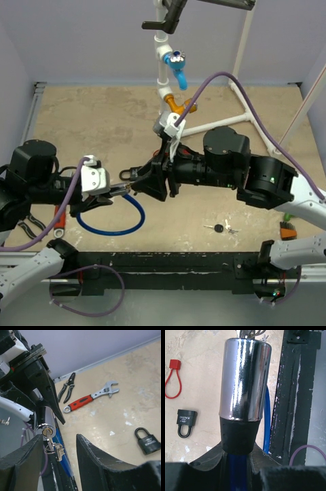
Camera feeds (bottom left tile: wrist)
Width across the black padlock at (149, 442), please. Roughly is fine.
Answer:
5 cm.
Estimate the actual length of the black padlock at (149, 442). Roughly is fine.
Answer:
9 cm.
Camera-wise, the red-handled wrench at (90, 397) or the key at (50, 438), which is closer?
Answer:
The key.
